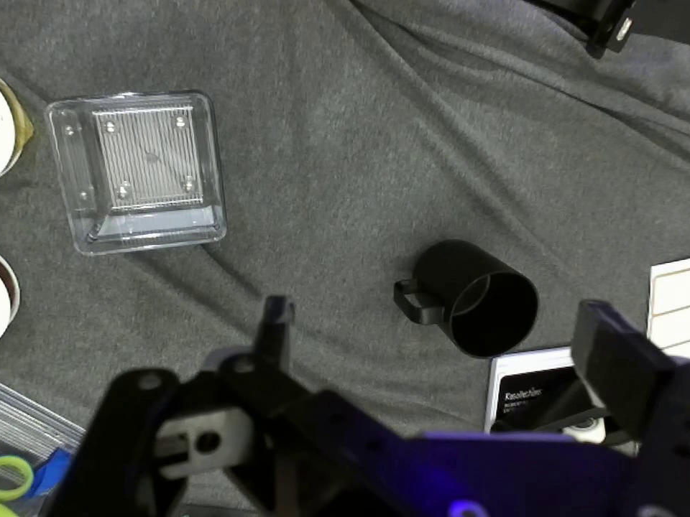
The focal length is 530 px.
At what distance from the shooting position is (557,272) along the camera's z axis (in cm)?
57.6

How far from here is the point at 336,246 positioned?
0.509 metres

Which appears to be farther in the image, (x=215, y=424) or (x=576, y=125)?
(x=576, y=125)

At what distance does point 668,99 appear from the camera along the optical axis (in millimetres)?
531

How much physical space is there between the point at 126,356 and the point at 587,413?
0.512 m

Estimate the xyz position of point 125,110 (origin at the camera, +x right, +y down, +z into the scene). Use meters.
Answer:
(-0.172, -0.116, 0.412)

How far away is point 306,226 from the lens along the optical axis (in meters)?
0.495

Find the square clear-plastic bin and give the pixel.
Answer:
[144, 169]

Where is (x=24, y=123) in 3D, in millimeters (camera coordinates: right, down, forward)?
(-246, -104, 404)

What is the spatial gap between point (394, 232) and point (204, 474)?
1.073ft

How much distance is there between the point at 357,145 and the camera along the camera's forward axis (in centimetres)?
47.9

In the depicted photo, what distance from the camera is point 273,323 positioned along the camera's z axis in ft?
0.442

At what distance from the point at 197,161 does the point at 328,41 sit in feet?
0.492

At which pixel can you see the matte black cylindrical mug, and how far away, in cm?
(456, 277), 46.9 cm

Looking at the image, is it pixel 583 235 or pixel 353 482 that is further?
pixel 583 235

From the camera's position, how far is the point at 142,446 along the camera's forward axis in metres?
0.088

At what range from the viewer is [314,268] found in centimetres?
51.1

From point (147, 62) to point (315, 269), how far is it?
23.1 cm

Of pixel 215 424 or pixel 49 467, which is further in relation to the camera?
pixel 49 467
